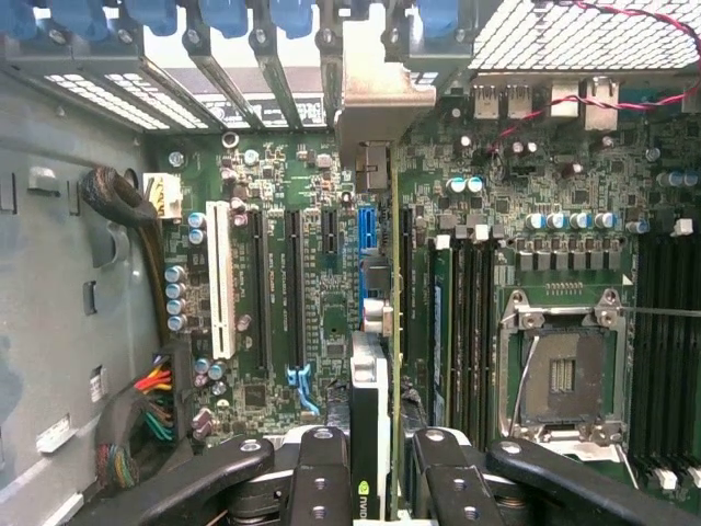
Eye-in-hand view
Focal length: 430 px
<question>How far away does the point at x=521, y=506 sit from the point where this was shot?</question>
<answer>3.7 in</answer>
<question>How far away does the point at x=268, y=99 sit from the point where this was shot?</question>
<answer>9.4 in</answer>
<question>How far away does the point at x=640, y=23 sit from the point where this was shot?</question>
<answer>6.1 in</answer>
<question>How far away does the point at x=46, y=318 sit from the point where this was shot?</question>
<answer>6.2 in</answer>
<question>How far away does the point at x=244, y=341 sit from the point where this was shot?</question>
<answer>9.8 in</answer>
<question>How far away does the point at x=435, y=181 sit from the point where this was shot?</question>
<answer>9.6 in</answer>
